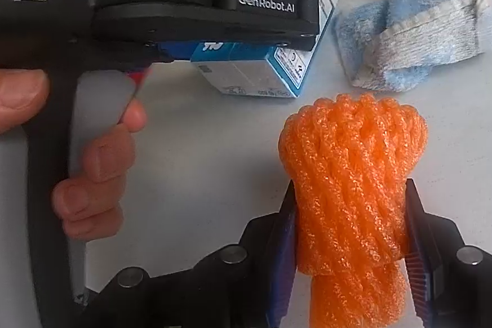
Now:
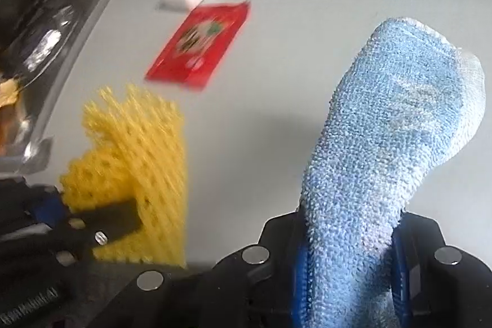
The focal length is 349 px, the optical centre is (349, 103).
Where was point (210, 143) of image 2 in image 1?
hidden
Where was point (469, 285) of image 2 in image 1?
on the gripper
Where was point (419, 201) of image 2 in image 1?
hidden
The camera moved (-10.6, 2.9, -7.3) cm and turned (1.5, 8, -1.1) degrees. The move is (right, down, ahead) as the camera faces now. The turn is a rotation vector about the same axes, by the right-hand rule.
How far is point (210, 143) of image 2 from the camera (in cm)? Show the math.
Same point in image 1: hidden, so can't triangulate
Depth ≈ 27.4 cm
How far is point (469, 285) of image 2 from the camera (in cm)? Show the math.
Same point in image 1: it moves with the camera, so can't triangulate
Depth ≈ 6.5 cm
